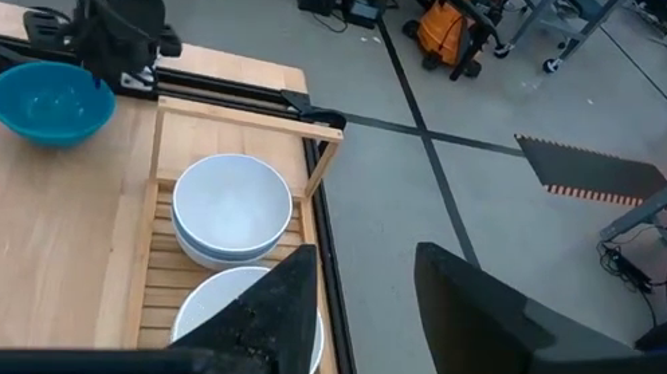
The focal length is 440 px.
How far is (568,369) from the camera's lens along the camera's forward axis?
51 millimetres

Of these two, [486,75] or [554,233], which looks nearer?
[554,233]

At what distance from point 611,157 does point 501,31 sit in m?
1.332

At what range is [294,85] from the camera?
0.912m

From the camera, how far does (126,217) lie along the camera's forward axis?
0.598 m

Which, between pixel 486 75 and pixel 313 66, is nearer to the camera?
pixel 313 66

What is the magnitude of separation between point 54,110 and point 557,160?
9.521 feet

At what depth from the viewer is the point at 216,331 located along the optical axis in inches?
2.42

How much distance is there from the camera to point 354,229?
185.8 centimetres

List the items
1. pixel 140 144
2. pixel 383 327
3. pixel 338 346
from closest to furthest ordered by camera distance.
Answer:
pixel 338 346 → pixel 140 144 → pixel 383 327

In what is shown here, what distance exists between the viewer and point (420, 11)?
358.3 centimetres

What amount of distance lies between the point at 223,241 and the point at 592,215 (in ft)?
8.638

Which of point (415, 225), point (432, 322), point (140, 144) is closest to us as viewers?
point (432, 322)

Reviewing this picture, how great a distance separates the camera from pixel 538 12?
3.380m

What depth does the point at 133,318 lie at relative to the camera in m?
0.507

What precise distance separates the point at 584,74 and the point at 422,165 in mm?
2691

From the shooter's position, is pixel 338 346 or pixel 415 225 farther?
pixel 415 225

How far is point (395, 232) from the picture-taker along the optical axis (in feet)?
6.345

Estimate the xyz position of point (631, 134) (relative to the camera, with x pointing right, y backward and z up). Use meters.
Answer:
(2.419, -3.543, 0.426)

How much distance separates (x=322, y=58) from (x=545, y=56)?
7.899ft

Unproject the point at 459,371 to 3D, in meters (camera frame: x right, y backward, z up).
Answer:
(0.023, -0.080, -0.034)

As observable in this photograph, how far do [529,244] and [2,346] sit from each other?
223.5 cm

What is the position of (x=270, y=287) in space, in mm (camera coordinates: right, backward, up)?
(-11, -78, -18)
